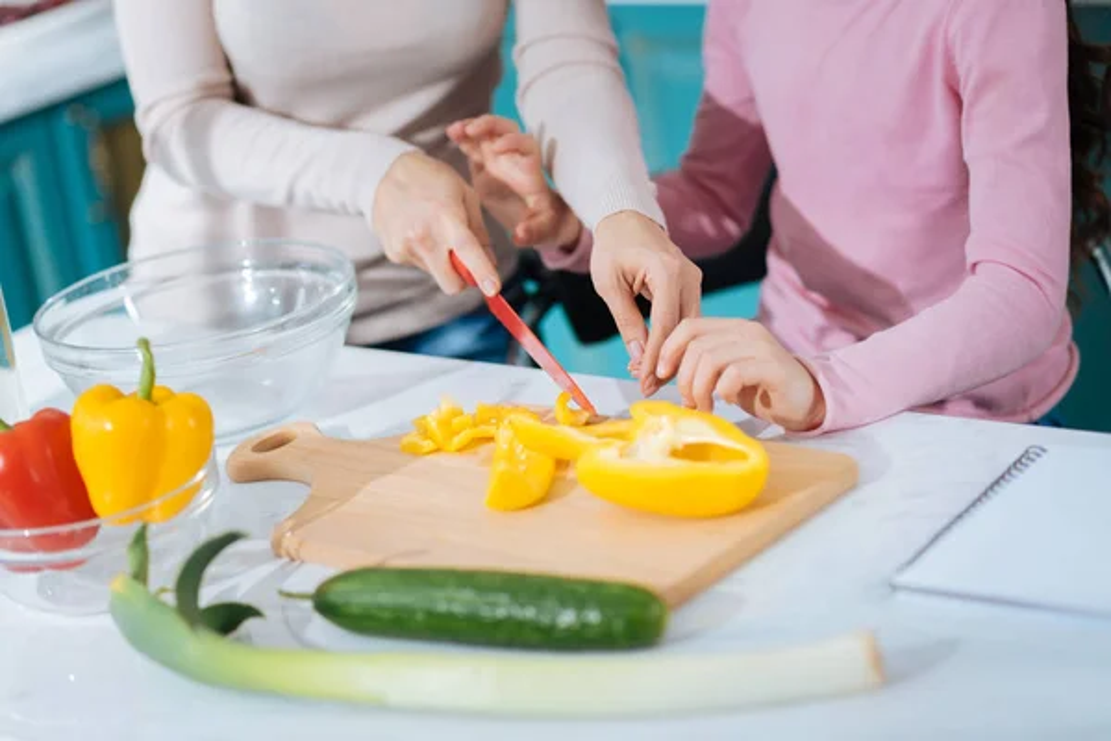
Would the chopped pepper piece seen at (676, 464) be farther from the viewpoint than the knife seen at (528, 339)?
nope
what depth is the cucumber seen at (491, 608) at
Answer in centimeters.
Depth: 110.5 cm.
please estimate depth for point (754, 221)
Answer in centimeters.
Estimated at 189.7 cm.
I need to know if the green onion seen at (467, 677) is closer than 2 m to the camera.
yep
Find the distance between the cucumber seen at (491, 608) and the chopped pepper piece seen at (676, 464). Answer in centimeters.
Around 15.9 cm.
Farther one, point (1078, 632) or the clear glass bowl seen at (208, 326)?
The clear glass bowl seen at (208, 326), I'd say.
